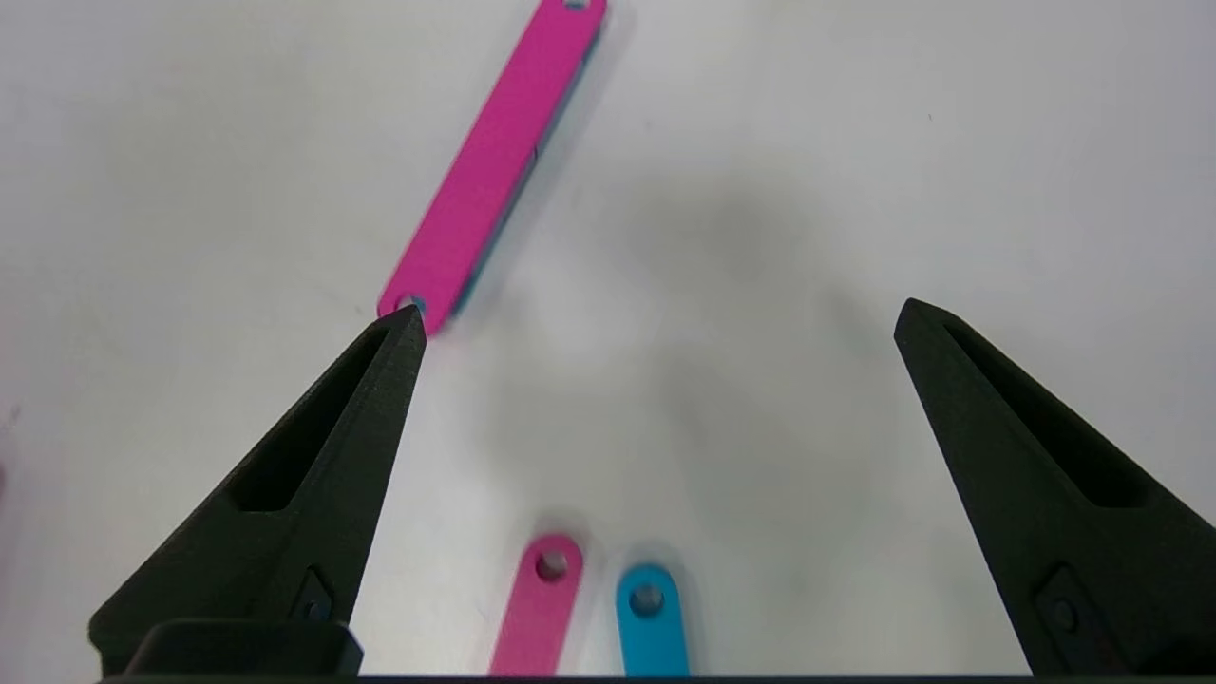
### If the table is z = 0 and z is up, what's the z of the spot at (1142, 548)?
It's 11 centimetres up.

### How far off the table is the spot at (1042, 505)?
It's 10 centimetres up.

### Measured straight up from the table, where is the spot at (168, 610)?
It's 12 centimetres up.

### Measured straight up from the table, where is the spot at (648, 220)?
It's 0 centimetres up.

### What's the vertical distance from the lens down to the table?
The camera is at 19 centimetres.

